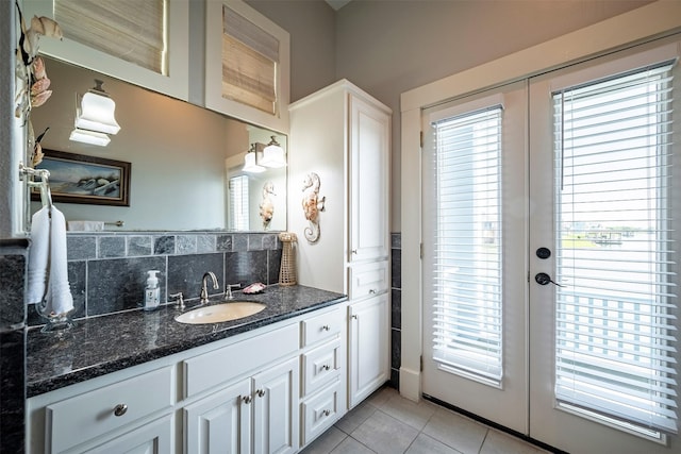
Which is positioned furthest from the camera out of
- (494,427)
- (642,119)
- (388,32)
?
(388,32)

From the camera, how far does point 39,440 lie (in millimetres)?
708

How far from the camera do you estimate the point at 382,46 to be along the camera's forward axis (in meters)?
2.11

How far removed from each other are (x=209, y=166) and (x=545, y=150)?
1.89 meters

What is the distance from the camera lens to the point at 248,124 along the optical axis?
1.76 m

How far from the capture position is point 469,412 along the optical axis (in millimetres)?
1707

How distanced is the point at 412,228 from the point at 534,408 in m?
1.22

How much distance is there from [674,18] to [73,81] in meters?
2.60

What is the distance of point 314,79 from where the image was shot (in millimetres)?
2256

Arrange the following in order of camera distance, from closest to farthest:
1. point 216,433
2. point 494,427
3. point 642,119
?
point 216,433 → point 642,119 → point 494,427

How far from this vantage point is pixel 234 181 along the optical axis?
1693 mm

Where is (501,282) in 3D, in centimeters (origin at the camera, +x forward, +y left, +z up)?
(158, -95, -33)

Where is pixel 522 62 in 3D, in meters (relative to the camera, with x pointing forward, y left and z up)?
(1.50, -1.01, 0.92)

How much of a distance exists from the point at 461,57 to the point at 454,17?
0.92ft

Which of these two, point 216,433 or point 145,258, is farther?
point 145,258

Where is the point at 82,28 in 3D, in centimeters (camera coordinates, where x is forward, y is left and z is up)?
(119, 114, 88)

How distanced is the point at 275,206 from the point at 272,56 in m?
1.08

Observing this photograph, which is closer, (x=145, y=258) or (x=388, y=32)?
(x=145, y=258)

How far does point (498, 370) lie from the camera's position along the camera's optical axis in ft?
5.21

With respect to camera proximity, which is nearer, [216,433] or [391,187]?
[216,433]

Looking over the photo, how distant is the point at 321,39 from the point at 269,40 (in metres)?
0.61

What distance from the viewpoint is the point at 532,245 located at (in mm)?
1510

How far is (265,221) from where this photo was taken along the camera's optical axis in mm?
1847
